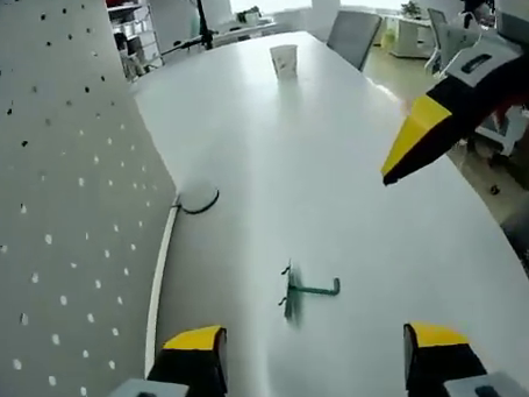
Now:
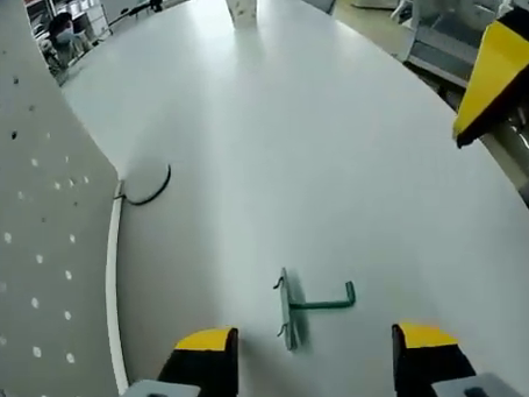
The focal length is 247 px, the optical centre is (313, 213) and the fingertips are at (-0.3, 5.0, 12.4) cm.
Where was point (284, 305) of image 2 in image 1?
[287, 286]
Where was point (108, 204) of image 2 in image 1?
[166, 211]
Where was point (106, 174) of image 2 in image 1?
[166, 184]
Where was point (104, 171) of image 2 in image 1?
[164, 182]
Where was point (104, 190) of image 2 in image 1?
[163, 199]
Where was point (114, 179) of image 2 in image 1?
[172, 191]
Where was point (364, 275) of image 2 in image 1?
[354, 273]
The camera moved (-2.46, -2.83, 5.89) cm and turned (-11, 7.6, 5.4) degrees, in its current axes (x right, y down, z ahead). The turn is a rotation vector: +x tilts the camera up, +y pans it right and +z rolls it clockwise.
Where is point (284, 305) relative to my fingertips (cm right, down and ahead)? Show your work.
Match in image 1: (287, 286)
Lens distortion: small
With the camera's turn undone = (287, 286) rotated by (11, -7.6, -5.4) degrees = (260, 241)
Parallax in y = 241 − 305 = -64 px
Pixels from centre = 241 − 213 = 28 px
Depth = (focal length × move down − pixels from centre × move ahead) ÷ parallax = (247 × (-2.83) − 28 × 5.89) ÷ (-64) = (-699.01 − 164.92) ÷ (-64) = -863.93 ÷ (-64) = 13.5 cm
Right of the camera ≈ -1.6 cm
Down from the camera ≈ 5.3 cm
From the fingertips = (right, down, depth) − fingertips = (-1.6, 5.3, 13.5) − (-0.3, 5.0, 12.4) = (-1.3, 0.3, 1.1) cm
Between the fingers? maybe
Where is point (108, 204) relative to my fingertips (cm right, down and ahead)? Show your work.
Match in image 1: (166, 211)
Lens distortion: too large to triangulate
Depth ≈ 15.6 cm
Right of the camera ≈ -17.4 cm
Down from the camera ≈ -0.8 cm
From the fingertips = (right, down, depth) − fingertips = (-17.4, -0.8, 15.6) − (-0.3, 5.0, 12.4) = (-17.1, -5.8, 3.2) cm
Between the fingers? no
